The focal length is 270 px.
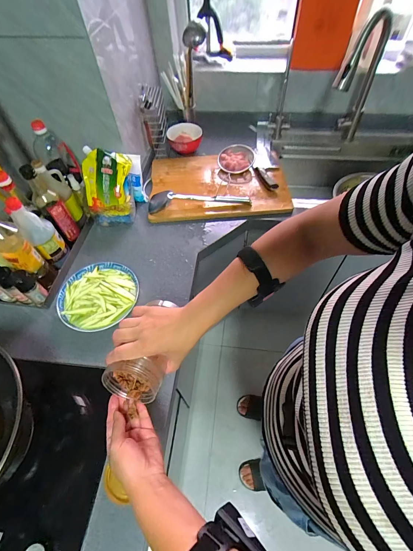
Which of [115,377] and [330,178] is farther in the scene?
[330,178]

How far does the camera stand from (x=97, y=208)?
839 mm

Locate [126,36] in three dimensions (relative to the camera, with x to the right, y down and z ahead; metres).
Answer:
(-0.296, -0.884, 1.092)

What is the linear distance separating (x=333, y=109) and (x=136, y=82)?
2.581ft

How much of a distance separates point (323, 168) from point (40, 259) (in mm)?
1171

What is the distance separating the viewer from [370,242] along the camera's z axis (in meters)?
0.30

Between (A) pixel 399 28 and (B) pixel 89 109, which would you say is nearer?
(B) pixel 89 109

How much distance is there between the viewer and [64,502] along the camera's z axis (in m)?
0.49

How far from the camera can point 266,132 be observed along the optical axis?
1.23 metres

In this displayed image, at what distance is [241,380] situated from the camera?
1.36 meters

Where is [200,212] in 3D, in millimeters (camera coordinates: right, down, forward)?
(-19, -202, 908)

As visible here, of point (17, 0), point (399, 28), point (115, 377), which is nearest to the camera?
point (115, 377)

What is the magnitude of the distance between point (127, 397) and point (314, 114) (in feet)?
4.19

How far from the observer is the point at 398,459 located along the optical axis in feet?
0.51

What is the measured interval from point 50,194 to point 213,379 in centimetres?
105.4

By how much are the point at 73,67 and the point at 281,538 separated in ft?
5.40

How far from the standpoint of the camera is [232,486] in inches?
42.10

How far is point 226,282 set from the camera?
39.7 cm

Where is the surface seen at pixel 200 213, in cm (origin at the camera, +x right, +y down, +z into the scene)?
(-1.9, -19.9, 90.7)

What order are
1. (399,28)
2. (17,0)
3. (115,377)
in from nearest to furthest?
(115,377), (17,0), (399,28)

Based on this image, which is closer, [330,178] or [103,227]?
[103,227]

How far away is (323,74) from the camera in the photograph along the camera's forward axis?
1144 mm

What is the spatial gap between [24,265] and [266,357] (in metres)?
1.15
